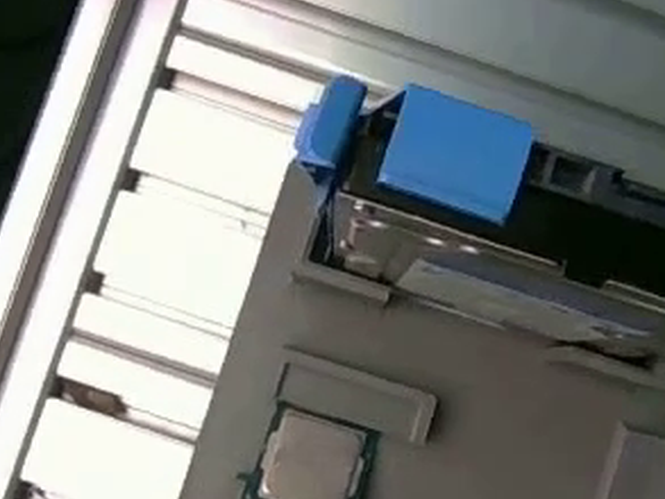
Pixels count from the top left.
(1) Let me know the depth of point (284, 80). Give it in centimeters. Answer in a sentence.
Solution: That's 33.7 cm.
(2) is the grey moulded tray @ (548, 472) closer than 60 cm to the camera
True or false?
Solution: True.
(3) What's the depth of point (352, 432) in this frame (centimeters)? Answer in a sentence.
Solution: The camera is 31.0 cm from point (352, 432).
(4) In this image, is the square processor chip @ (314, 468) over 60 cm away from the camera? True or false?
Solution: False.
